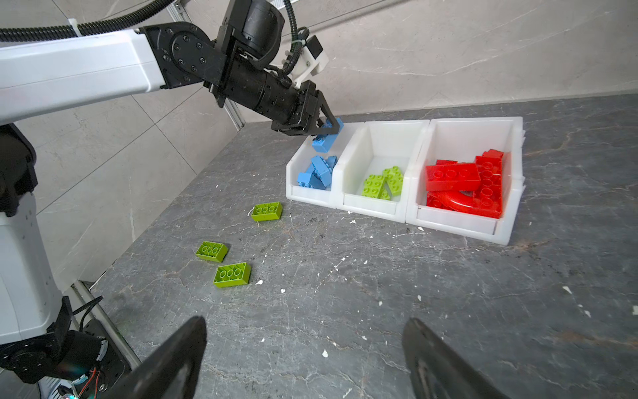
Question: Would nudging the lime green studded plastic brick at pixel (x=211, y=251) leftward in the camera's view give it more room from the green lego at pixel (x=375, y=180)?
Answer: yes

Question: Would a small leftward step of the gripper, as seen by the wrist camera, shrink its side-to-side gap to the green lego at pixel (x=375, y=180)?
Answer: no

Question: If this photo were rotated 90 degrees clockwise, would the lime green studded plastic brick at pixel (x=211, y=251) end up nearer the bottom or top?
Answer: top

